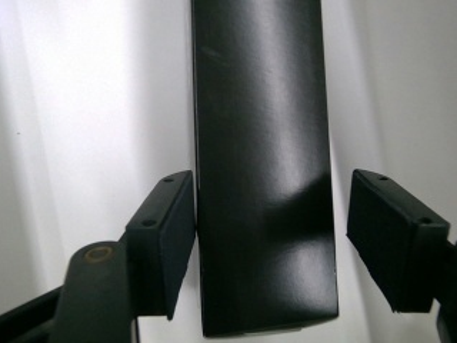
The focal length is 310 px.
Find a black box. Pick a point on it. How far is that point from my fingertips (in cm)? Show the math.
Where the fingertips would meet: at (270, 195), depth ~ 11.2 cm
Black box: at (264, 142), depth ~ 8.9 cm
Forward = object depth - fingertip depth = 8.9 - 11.2 = -2.3 cm
Right of the fingertips ~ -0.4 cm
Down from the fingertips ~ -1.7 cm
Straight-line distance = sqrt(forward**2 + right**2 + down**2) = sqrt((-2.3)**2 + (-0.4)**2 + (-1.7)**2) = 2.9 cm
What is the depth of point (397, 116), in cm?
15.8
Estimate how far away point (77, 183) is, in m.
0.146
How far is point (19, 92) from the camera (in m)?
0.143
